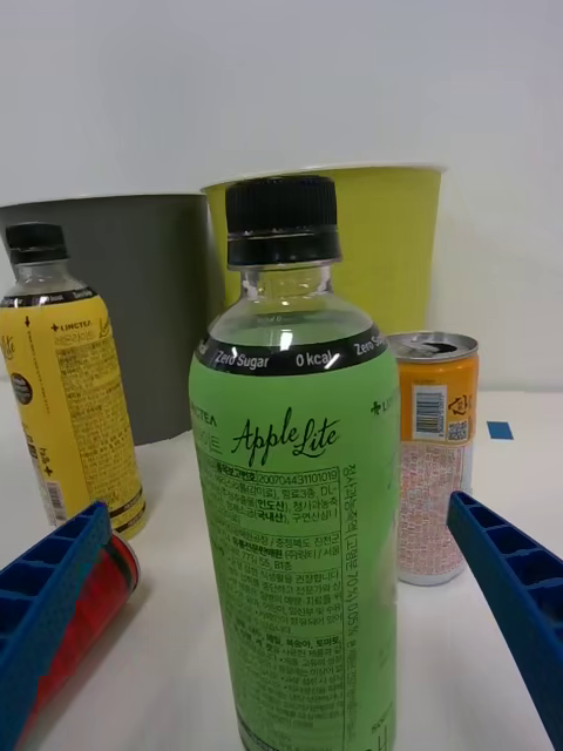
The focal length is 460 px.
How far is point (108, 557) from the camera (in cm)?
23.0
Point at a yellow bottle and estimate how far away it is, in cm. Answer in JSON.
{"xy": [69, 387], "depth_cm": 26.5}
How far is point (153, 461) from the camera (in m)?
0.417
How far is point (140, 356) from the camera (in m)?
0.418
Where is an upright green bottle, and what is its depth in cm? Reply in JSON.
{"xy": [294, 528], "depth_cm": 12.1}
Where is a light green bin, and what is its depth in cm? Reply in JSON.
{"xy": [393, 248], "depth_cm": 33.6}
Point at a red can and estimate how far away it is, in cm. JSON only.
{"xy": [86, 610], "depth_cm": 21.0}
